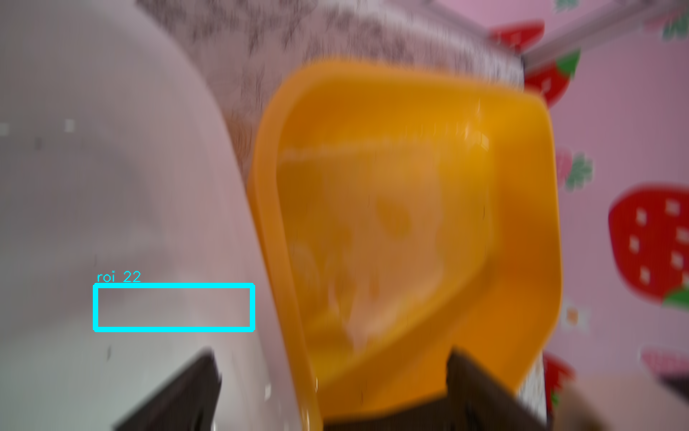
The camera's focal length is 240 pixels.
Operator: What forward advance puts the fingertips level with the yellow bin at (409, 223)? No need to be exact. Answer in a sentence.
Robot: Projected onto the approach axis, the distance from the fingertips to the yellow bin at (409, 223) comes to 139 mm.
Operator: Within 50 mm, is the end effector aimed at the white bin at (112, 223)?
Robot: Nope
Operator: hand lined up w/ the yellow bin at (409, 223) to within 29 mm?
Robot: Nope
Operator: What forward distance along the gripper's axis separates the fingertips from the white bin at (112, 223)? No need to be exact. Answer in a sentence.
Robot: Along the tool axis, the white bin at (112, 223) sits beyond the tool tip by 36 mm.
